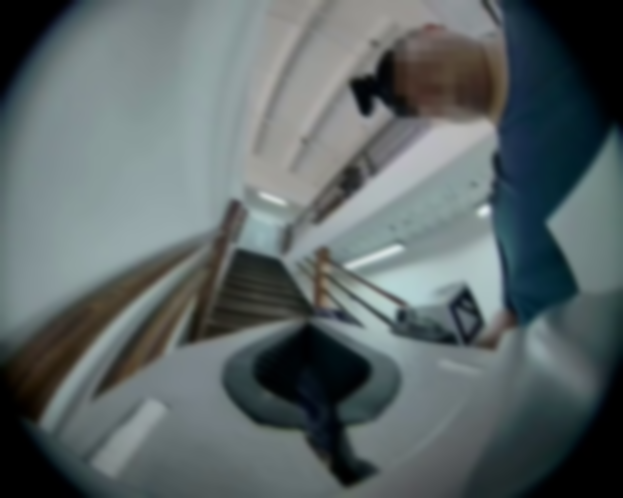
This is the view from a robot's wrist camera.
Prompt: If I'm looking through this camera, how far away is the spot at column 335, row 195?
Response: 2.46 metres

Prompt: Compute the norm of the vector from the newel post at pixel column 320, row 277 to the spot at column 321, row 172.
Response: 4.22 metres

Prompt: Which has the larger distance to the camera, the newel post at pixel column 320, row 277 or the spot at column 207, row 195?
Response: The newel post at pixel column 320, row 277

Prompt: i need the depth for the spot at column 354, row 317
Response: 1.31 metres

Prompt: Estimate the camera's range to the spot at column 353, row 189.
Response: 2.23 metres

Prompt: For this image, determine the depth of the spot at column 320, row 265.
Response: 1.99 metres

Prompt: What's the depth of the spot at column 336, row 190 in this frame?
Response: 2.72 metres

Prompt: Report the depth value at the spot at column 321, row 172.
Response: 4.82 metres

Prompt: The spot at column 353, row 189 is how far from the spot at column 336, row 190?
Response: 0.56 metres

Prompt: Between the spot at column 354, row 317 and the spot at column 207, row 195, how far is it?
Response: 1.57 metres

